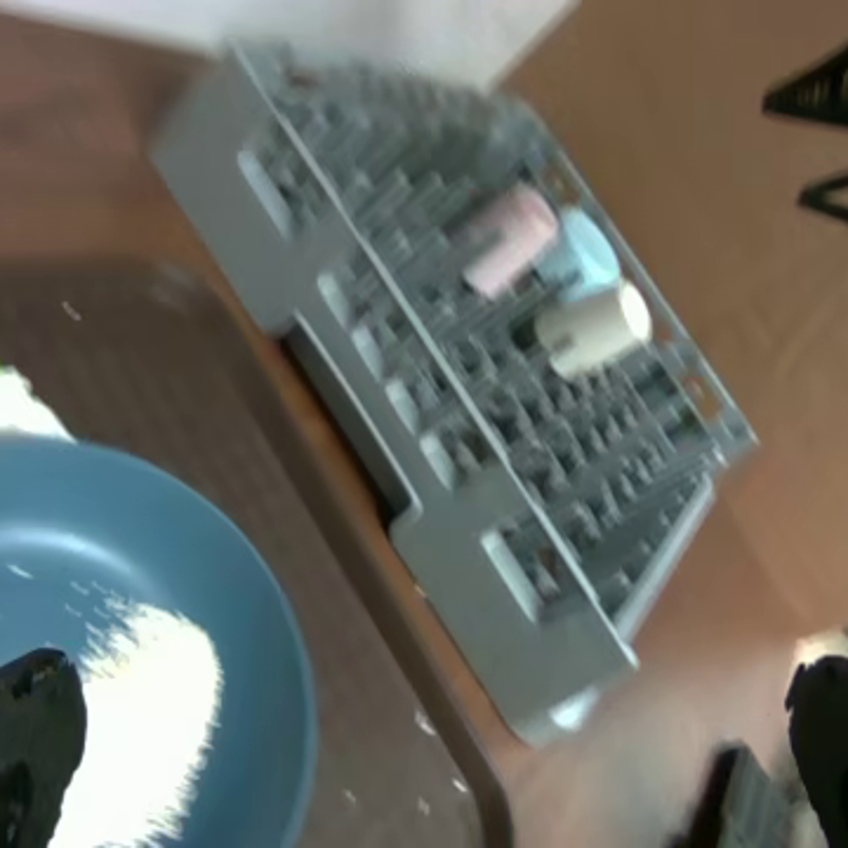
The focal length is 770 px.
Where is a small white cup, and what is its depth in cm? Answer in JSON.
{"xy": [597, 326], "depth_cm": 66.9}
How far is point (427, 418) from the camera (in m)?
0.467
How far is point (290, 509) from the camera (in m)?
0.444
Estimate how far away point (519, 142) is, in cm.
83.1
